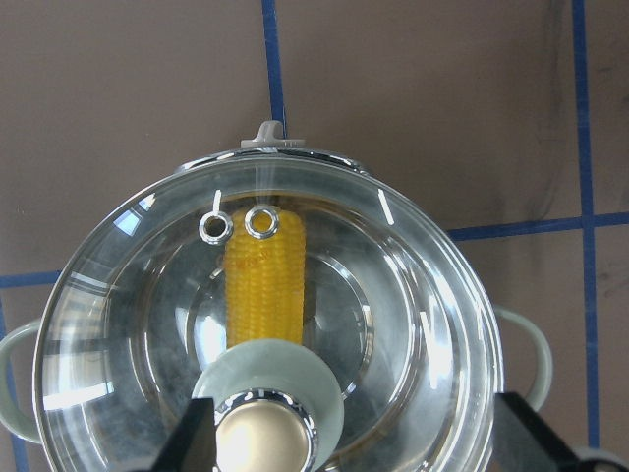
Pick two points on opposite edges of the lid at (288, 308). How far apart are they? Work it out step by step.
Real span ≈ 22.2 cm
Edge pixels: (47, 308), (491, 309)
Span in pixels = √((491 - 47)² + (309 - 308)²) = 444 px
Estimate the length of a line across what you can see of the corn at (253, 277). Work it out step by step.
Real span ≈ 4.8 cm
Edge pixels: (226, 277), (304, 277)
Span in pixels = 304 - 226 = 78 px
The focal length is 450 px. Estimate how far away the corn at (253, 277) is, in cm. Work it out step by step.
Depth = focal length · real span / span in pixels = 450 · 4.8 / 78 = 27.7 cm
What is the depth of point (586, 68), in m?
0.356
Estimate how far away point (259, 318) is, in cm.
27.4
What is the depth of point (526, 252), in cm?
36.8
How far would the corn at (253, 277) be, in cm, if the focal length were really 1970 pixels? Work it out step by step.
Depth = focal length · real span / span in pixels = 1970 · 4.8 / 78 = 121.2 cm
